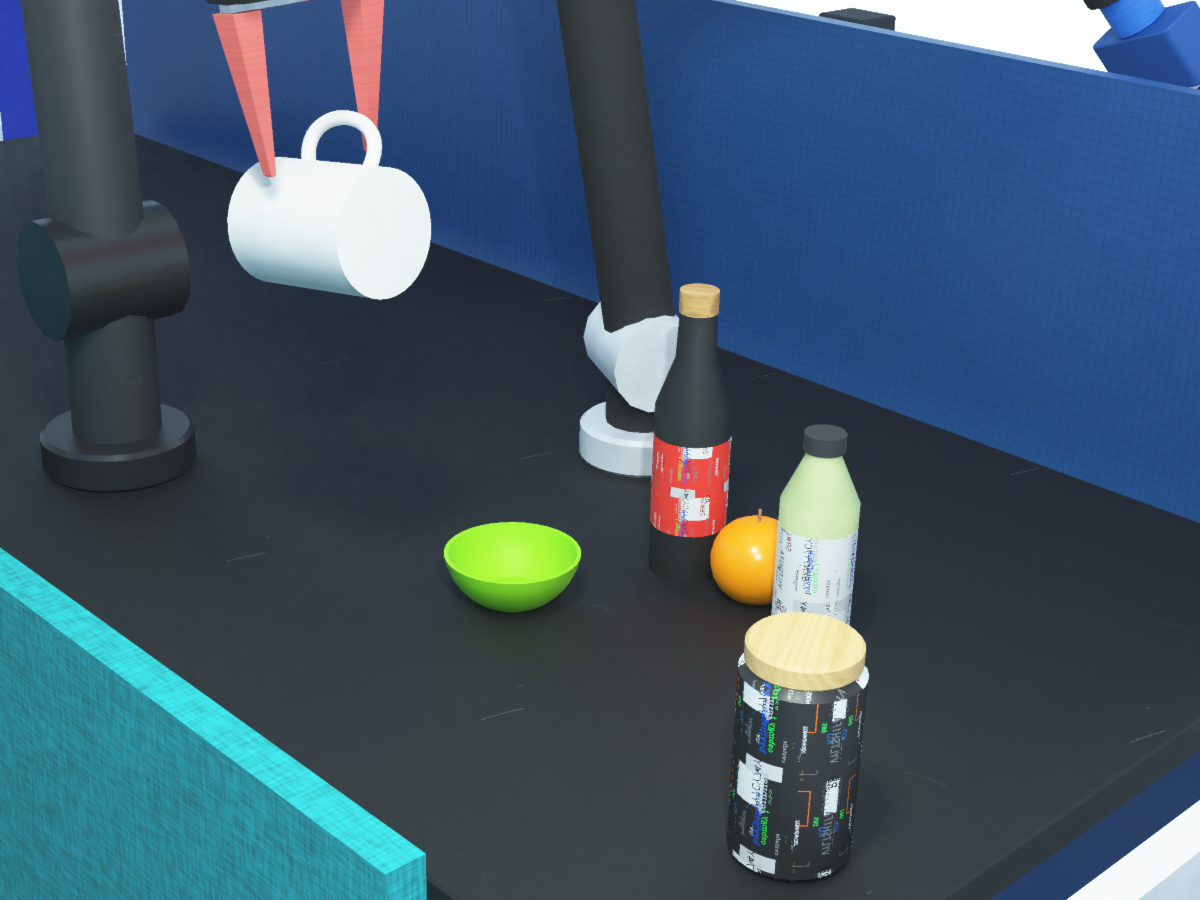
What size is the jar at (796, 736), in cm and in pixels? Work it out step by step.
Actual span ≈ 15.7 cm
Edge pixels: (782, 880), (809, 613)
Span in the image = √((809 − 782)² + (880 − 613)²) = 268 px
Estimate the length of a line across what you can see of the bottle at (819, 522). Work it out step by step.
Actual span ≈ 5.5 cm
Edge pixels: (778, 519), (857, 526)
Span in the image = √((857 − 778)² + (526 − 519)²) = 79 px
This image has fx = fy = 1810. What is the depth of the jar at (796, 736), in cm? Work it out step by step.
Depth = focal length × actual span / span in the image = 1810 × 15.7 / 268 = 106.0 cm
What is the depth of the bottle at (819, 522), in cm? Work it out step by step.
Depth = focal length × actual span / span in the image = 1810 × 5.5 / 79 = 126.0 cm
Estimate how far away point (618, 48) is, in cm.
145.5
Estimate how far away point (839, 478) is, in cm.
125.8
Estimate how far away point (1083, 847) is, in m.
1.785
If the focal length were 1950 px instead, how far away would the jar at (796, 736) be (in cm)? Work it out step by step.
Depth = focal length × actual span / span in the image = 1950 × 15.7 / 268 = 114.2 cm
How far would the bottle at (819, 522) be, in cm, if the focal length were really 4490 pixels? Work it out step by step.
Depth = focal length × actual span / span in the image = 4490 × 5.5 / 79 = 312.6 cm
